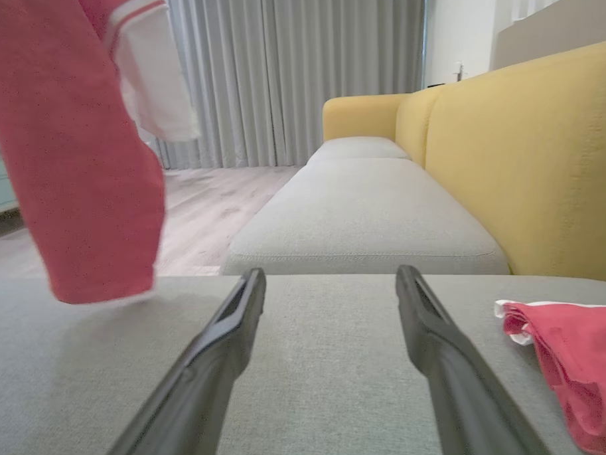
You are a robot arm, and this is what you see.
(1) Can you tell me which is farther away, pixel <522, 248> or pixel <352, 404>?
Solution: pixel <522, 248>
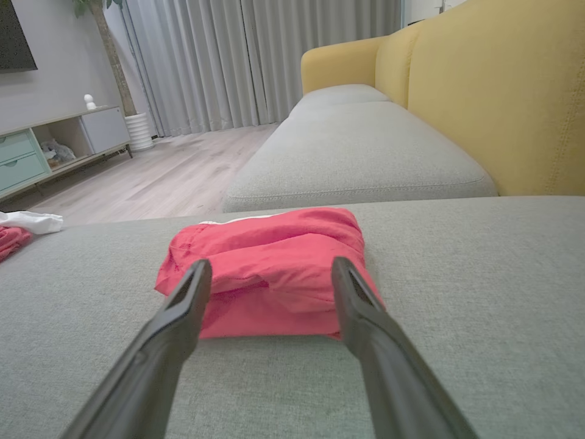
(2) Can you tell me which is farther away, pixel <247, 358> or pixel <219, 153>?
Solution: pixel <219, 153>
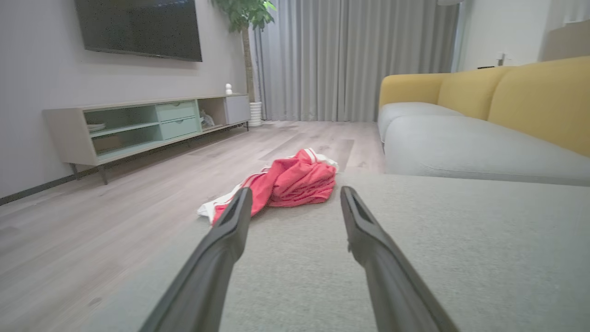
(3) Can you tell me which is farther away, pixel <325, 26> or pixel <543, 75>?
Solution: pixel <325, 26>
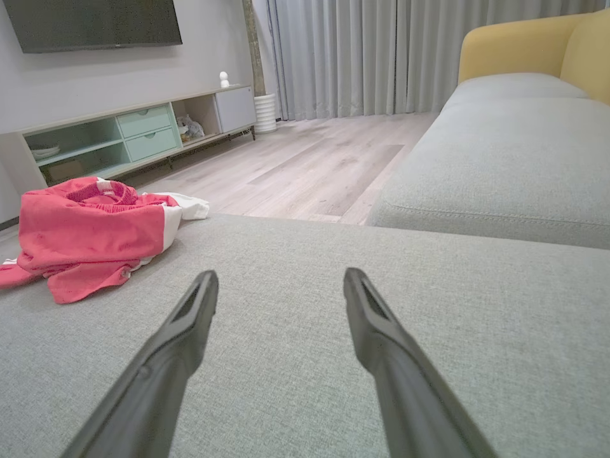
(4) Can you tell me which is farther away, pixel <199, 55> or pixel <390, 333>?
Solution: pixel <199, 55>
